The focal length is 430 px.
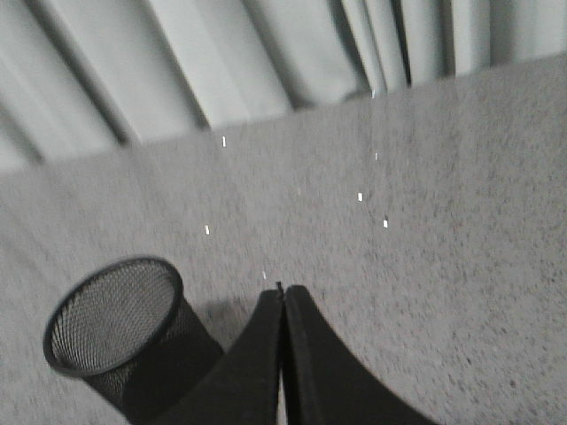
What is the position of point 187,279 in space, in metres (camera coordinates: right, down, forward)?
(-0.095, 0.072, 0.413)

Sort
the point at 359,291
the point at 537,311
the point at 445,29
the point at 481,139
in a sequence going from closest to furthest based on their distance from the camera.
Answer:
the point at 537,311
the point at 359,291
the point at 481,139
the point at 445,29

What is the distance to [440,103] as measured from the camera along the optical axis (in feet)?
1.71

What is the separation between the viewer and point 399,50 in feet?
1.87

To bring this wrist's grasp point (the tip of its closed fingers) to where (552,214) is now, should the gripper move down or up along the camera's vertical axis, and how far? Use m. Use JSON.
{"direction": "up", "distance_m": 0.023}

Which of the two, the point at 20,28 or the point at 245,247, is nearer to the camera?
the point at 245,247

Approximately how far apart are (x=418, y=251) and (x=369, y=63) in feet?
1.01

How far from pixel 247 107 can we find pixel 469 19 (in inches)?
11.83

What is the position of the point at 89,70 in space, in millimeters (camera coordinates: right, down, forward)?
(-280, -188, 620)

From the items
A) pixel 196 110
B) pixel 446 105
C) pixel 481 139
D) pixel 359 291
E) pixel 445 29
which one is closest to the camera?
pixel 359 291

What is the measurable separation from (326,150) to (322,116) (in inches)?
3.16

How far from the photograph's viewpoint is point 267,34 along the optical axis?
581 mm

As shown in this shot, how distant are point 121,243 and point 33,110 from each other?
329mm

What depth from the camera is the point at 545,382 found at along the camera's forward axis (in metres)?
0.26

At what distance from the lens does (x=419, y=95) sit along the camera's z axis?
1.793ft

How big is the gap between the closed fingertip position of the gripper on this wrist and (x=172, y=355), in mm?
175

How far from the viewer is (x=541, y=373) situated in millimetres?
267

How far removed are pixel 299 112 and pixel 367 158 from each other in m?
0.16

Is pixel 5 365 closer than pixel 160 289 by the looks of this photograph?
No

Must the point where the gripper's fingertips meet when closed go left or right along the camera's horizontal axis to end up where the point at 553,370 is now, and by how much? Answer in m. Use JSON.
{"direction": "right", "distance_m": 0.162}

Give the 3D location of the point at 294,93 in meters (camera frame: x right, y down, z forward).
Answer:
(0.011, -0.159, 0.629)

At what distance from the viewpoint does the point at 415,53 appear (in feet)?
1.88

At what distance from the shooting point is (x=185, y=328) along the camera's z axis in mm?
274

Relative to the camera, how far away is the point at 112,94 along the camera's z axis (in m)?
0.61

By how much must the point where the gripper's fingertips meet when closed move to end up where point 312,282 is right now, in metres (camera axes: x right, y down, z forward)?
(0.021, 0.035, 0.252)

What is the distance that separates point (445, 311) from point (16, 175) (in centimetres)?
67.5
